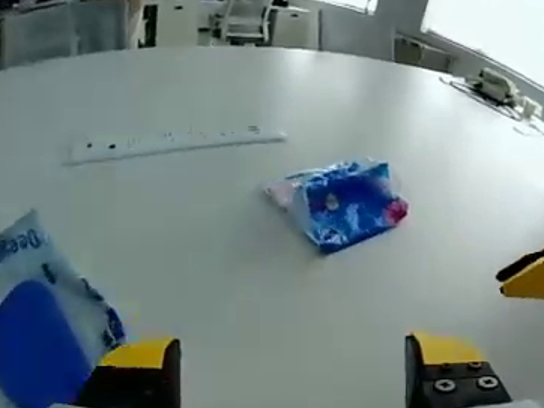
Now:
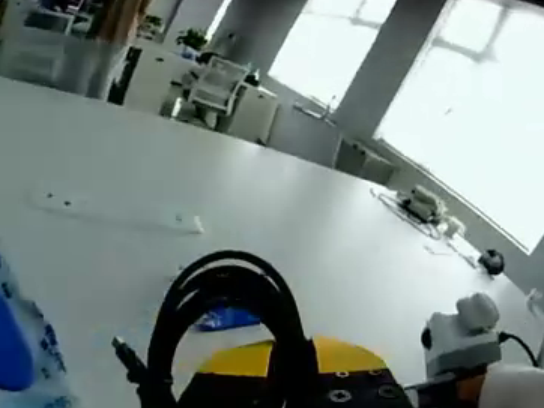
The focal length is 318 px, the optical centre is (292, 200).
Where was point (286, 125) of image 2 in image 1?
[332, 32]
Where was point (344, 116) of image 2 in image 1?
[385, 15]
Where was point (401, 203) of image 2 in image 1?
[473, 87]
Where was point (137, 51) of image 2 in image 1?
[153, 7]
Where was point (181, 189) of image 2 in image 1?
[244, 102]
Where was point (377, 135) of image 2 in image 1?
[425, 27]
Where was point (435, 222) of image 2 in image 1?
[511, 104]
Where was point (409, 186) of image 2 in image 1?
[475, 71]
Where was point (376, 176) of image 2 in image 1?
[437, 66]
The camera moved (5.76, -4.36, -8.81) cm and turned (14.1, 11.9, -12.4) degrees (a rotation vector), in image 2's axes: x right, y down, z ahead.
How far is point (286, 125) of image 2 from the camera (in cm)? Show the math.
Match in image 1: (332, 32)
Lens distortion: too large to triangulate
Depth ≈ 151.2 cm
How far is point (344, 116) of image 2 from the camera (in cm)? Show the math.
Match in image 1: (385, 15)
Lens distortion: too large to triangulate
Depth ≈ 316.6 cm
